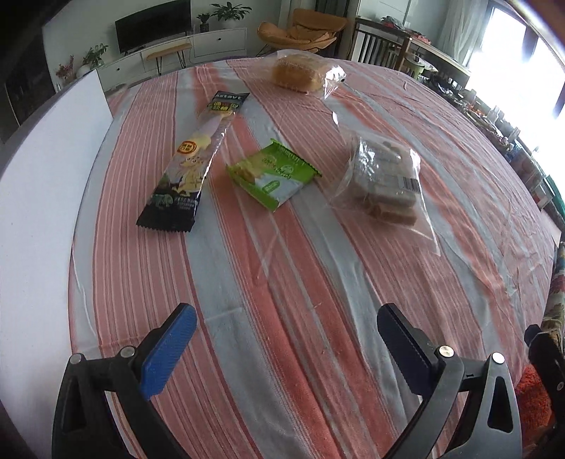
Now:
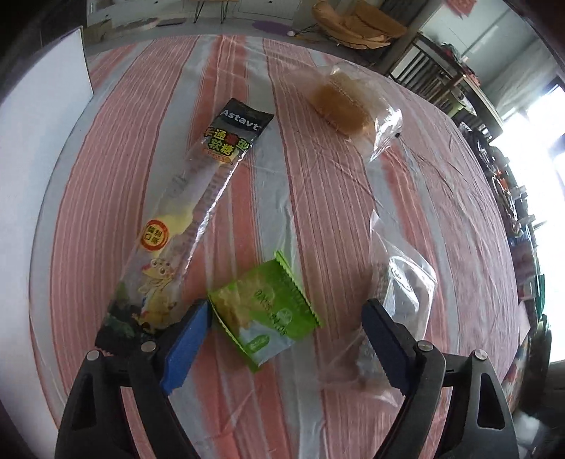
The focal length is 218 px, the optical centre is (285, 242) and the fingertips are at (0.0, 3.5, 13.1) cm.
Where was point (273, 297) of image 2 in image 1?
[275, 160]
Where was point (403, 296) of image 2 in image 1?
[380, 148]
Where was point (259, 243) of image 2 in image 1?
[259, 145]
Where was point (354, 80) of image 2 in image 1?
[295, 55]
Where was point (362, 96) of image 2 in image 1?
[303, 61]
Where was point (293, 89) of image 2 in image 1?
[258, 80]
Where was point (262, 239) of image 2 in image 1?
[260, 144]
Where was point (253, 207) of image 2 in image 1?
[250, 132]
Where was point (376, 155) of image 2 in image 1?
[328, 93]
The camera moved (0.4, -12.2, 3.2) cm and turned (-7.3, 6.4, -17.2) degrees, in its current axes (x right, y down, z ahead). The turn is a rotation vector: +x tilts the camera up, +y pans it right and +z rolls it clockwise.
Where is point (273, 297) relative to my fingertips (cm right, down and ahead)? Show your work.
Same point in image 1: (275, 160)
Lens distortion: small
Corrected for the turn = (275, 160) rotated by (7.3, -6.4, 17.2) degrees = (280, 123)
Shift in y = 123 - 297 = -174 px
Pixels from centre = 123 - 242 = -119 px
Depth = (focal length · move down - pixels from centre · move ahead) / shift = (218 · (-12.2) - (-119) · 3.2) / (-174) = (-2659.6 - (-380.8)) / (-174) = -2278.8 / (-174) = 13.1 cm
Right of the camera = (x - centre x) · depth / focal length = (273 - 285) · 13.1 / 218 = -0.7 cm
Down from the camera = (y - centre y) · depth / focal length = (297 - 242) · 13.1 / 218 = 3.3 cm
From the fingertips = (right, down, depth) - fingertips = (-0.7, 3.3, 13.1) - (0.0, 3.5, 13.1) = (-0.7, -0.2, 0.0) cm
Between the fingers? yes
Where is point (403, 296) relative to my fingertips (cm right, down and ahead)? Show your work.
Same point in image 1: (380, 148)
Lens distortion: too large to triangulate
Depth by eye ≈ 14.2 cm
Right of the camera ≈ 8.8 cm
Down from the camera ≈ 4.0 cm
From the fingertips = (right, down, depth) - fingertips = (8.8, 4.0, 14.2) - (0.0, 3.5, 13.1) = (8.8, 0.5, 1.1) cm
Between the fingers? no
